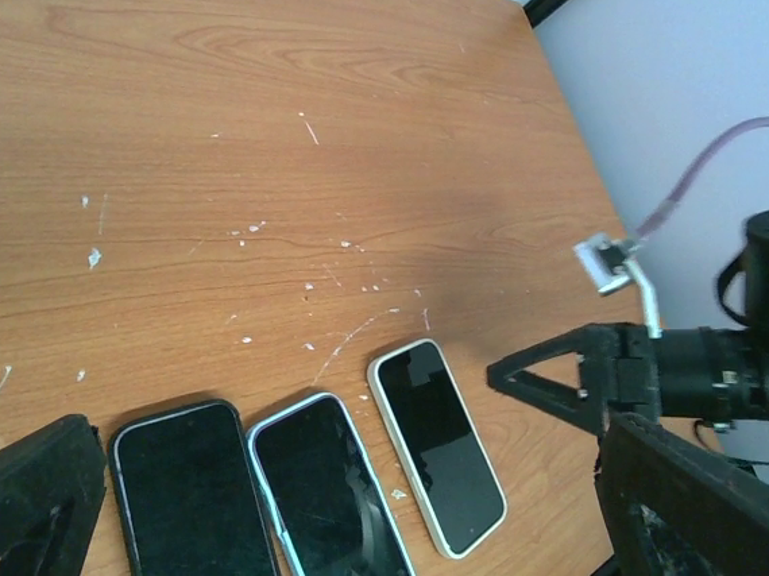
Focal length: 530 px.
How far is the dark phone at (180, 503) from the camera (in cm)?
28.4
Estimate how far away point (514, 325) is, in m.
0.518
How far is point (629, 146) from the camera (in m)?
0.759
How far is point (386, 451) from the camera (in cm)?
38.4
